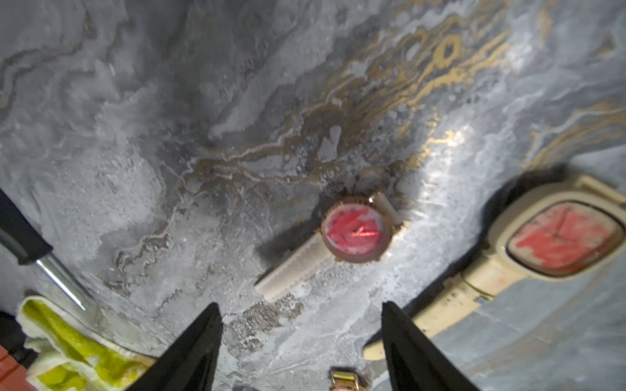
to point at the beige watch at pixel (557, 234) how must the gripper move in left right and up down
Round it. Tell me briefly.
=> Translate 9cm to the right and 4cm up.
